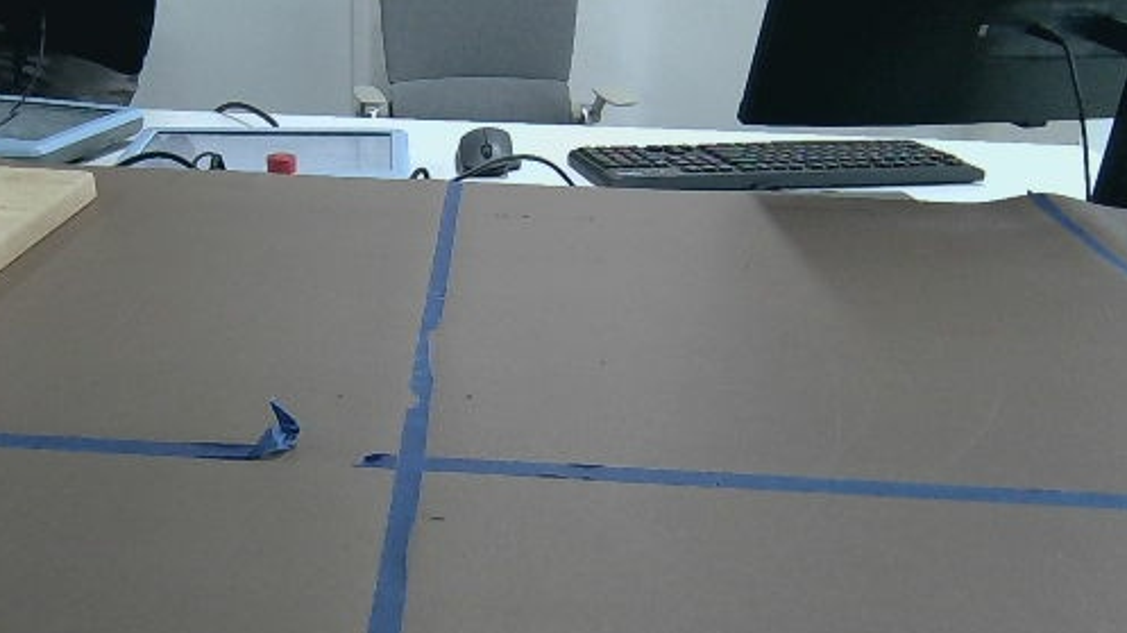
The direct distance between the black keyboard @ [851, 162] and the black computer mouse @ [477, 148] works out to 42.3 cm.
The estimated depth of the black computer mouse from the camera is 116.1 cm.
